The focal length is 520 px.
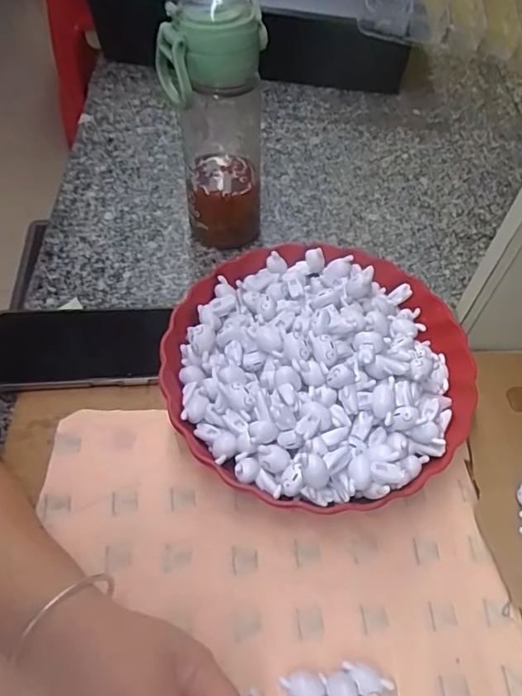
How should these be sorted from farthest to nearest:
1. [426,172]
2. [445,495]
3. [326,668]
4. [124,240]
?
[426,172] > [124,240] > [445,495] > [326,668]

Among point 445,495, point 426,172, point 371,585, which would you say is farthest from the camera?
point 426,172

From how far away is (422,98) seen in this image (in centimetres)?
72.3

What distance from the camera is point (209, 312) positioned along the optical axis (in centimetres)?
42.7

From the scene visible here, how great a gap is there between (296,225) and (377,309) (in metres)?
0.200

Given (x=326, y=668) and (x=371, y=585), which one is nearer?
(x=326, y=668)

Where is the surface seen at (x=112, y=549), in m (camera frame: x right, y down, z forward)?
(-0.101, 0.140, 0.362)

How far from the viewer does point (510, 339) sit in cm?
44.1

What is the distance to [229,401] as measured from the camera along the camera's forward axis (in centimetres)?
37.5

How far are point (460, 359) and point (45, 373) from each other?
336 millimetres

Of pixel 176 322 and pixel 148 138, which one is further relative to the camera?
pixel 148 138

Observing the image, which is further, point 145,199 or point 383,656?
point 145,199

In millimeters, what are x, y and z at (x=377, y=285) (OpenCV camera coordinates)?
(106, -55, 457)

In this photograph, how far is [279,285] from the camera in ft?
1.433

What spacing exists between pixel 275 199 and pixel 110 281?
0.206 meters

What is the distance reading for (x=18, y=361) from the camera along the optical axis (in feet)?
1.410

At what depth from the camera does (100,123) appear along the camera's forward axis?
0.647m

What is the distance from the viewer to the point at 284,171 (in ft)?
2.040

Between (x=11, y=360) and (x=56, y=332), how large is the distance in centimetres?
4.0

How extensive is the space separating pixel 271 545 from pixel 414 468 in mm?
117

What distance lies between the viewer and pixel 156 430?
0.414 m

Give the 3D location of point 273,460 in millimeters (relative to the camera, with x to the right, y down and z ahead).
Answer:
(10, 76, 345)

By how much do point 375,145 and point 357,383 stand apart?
41.3 centimetres
